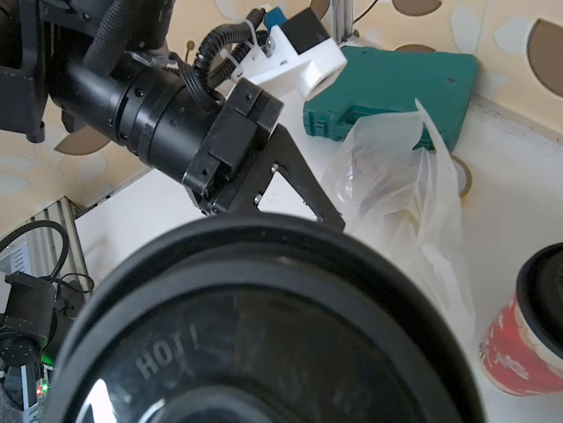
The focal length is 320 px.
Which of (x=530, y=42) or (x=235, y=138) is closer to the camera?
(x=235, y=138)

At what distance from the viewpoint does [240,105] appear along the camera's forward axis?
6.95 inches

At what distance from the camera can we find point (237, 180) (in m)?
0.198

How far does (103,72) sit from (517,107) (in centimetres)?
62.8

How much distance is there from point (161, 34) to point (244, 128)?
0.245 ft

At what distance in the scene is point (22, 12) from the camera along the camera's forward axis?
15.2 cm

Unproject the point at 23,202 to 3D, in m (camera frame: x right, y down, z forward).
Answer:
(-0.527, -0.017, 0.597)

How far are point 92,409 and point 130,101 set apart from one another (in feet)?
0.542

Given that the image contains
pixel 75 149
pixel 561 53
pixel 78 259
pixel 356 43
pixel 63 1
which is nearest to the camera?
pixel 63 1

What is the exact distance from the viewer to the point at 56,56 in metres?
0.174

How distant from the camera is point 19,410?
1.301 feet

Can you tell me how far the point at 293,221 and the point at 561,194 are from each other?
1.780ft

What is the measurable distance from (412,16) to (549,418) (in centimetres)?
61.0

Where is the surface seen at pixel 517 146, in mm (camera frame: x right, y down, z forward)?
(347, -90, 523)

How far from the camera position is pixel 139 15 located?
0.163m

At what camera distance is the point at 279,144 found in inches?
8.18

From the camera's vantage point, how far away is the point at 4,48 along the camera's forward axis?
158 mm

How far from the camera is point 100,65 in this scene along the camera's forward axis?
0.167 m

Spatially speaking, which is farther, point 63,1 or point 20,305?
point 20,305

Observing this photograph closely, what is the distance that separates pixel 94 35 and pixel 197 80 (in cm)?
5.8

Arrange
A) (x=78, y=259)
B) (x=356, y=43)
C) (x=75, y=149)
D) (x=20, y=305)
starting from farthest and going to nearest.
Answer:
1. (x=356, y=43)
2. (x=75, y=149)
3. (x=78, y=259)
4. (x=20, y=305)

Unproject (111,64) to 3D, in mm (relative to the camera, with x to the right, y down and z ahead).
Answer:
(-95, -76, 170)
